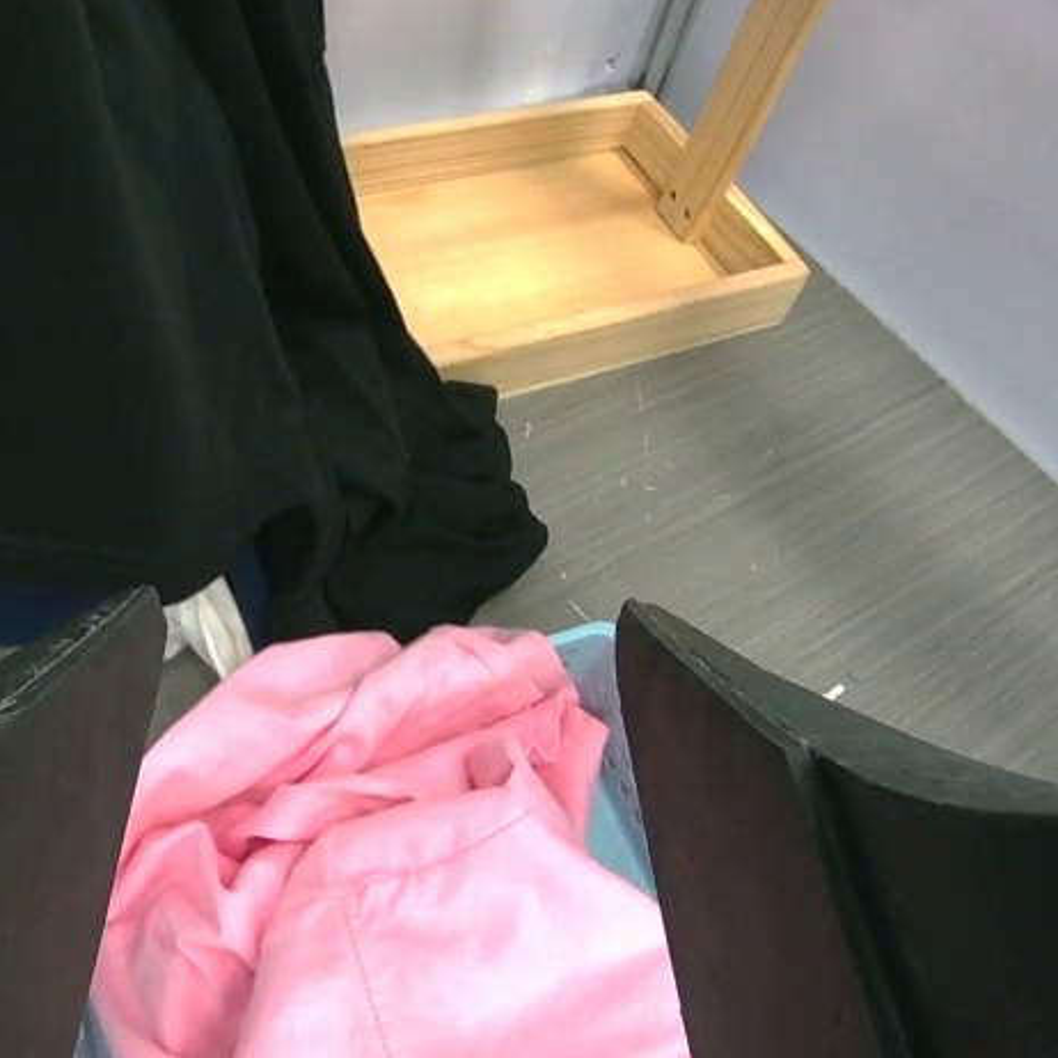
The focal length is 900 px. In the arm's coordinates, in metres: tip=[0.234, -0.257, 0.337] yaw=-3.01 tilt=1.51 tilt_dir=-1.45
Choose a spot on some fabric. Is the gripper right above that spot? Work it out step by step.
Fabric: pixel (358, 873)
Spot straight below the gripper: (321, 910)
Offset right in the image ≈ 0.013 m
Offset up in the image ≈ 0.014 m
Image right, in the arm's axes = (cos(yaw), sin(yaw)) = (cos(-3.01), sin(-3.01)) = (-0.991, -0.131)
Image up, in the arm's axes = (-sin(yaw), cos(yaw)) = (0.131, -0.991)
Move = offset right × image right + offset up × image up = 0.013 × (-0.991, -0.131) + 0.014 × (0.131, -0.991) = (-0.011, -0.016) m
Goal = tip + move = (0.234, -0.257) + (-0.011, -0.016) = (0.223, -0.273) m
Distance to move = √((-0.011)² + (-0.016)²) = 0.019 m
Lined up (within 0.02 m)? 0.019 < 0.02, so yes
